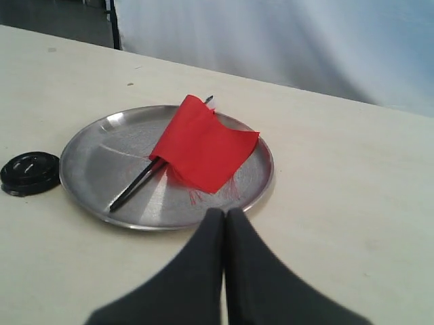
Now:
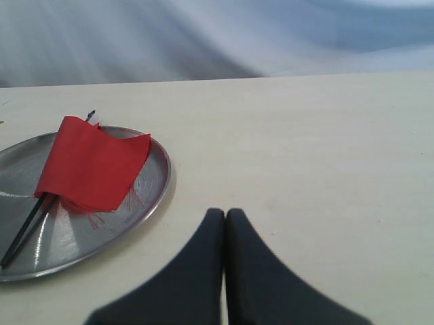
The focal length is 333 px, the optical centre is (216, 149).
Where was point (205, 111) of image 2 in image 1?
[315, 126]
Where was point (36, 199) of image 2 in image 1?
[150, 161]
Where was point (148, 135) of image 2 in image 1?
[257, 133]
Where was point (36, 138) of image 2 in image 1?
[163, 106]
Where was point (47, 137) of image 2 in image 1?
[170, 108]
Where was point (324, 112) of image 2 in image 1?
out of view
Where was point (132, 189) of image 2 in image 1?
[232, 179]
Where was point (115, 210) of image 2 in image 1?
[213, 193]
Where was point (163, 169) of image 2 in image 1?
[265, 170]
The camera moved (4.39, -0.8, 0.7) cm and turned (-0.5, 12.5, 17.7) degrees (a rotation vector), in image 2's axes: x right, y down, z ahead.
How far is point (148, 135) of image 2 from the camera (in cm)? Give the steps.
In image 1: (257, 133)
Lens distortion: small
Without the rotation = (257, 133) rotated by (0.5, -12.5, -17.7) degrees = (178, 130)
Parallax in x = 178 − 148 = 30 px
Pixels from centre = 178 − 216 = -38 px
Depth = (focal length × move right − pixels from centre × move ahead) ÷ parallax = (333 × 4.39 − (-38) × 0.7) ÷ 30 = (1461.87 − (-26.6)) ÷ 30 = 1488.47 ÷ 30 = 49.6 cm
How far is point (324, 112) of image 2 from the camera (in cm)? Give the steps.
In image 1: out of view, so can't triangulate
Depth by eye ≈ 56.6 cm
